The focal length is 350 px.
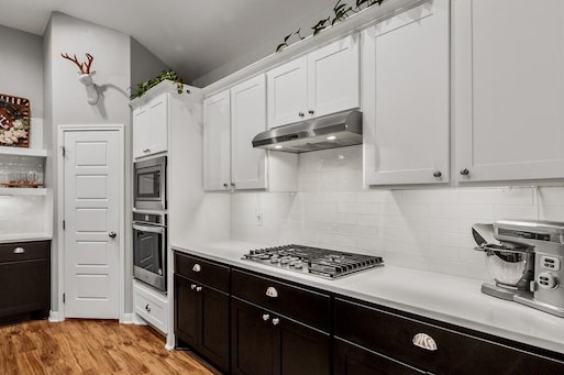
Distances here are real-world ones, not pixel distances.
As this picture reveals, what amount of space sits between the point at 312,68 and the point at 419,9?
0.75 m

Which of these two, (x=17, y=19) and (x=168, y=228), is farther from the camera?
(x=17, y=19)

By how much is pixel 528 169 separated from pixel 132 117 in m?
3.76

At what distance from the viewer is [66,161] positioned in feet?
12.3

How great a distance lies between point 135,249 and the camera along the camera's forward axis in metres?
3.78

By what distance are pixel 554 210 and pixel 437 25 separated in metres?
1.04

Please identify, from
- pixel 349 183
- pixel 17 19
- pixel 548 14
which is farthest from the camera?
pixel 17 19

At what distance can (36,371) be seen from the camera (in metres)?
2.71

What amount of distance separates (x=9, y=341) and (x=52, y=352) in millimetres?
602

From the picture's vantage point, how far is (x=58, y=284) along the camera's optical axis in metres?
3.77

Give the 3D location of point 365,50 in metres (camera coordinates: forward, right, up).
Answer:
(2.08, 0.49, 0.82)

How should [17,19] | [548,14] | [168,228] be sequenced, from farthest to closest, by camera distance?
[17,19] > [168,228] > [548,14]

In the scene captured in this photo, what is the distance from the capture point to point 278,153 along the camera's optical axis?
285 cm

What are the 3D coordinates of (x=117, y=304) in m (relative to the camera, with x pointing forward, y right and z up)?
(3.81, -1.84, -1.30)

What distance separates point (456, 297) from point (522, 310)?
25 cm

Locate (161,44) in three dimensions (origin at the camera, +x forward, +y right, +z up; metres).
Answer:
(4.08, -1.48, 1.74)

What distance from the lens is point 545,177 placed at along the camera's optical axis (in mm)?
1471

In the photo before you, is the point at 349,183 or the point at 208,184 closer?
the point at 349,183

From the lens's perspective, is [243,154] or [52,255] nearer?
[243,154]

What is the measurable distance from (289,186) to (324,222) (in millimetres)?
415

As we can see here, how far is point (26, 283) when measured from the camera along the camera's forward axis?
369 cm

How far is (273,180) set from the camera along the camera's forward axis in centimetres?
282

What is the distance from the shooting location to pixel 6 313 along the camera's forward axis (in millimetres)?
3555
